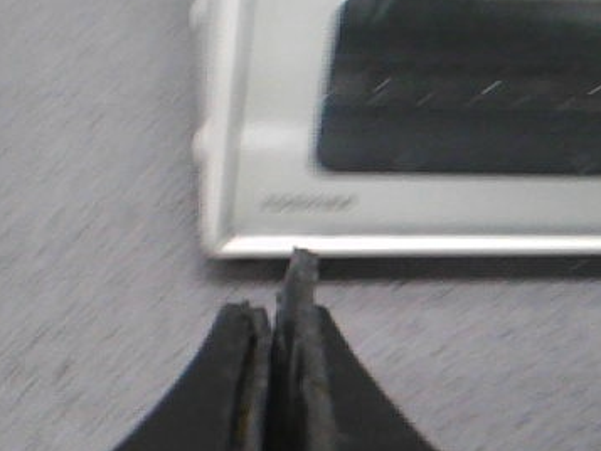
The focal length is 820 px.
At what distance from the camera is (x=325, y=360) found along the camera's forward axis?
0.102 metres

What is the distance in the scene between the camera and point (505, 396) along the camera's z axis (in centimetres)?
36.5

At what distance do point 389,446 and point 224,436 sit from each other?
0.016 m

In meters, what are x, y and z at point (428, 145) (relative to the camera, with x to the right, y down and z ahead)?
(0.054, -0.034, 0.348)

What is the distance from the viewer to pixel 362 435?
0.084 meters

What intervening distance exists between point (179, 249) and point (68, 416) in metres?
0.103

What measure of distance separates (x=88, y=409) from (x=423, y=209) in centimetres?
16.7

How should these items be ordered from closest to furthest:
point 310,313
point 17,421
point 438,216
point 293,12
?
point 310,313, point 293,12, point 17,421, point 438,216

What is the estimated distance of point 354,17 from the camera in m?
0.298

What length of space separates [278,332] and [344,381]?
0.099ft

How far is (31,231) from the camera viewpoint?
406 millimetres

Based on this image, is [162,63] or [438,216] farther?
[162,63]

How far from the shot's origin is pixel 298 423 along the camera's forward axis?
9.5 cm

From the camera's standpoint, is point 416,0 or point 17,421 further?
point 17,421

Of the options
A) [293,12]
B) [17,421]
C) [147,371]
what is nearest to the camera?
[293,12]

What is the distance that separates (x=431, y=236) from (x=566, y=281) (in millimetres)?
85

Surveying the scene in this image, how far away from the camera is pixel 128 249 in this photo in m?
0.404

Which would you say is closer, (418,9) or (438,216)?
(418,9)

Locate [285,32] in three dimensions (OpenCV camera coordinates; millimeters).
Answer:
(-6, -71, 299)

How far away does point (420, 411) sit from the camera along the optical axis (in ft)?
1.166

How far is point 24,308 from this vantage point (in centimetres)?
37.1

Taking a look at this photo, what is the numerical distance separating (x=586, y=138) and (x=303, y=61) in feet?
0.433

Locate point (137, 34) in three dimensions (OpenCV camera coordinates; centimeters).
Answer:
(-11.1, -12.9, 55.1)
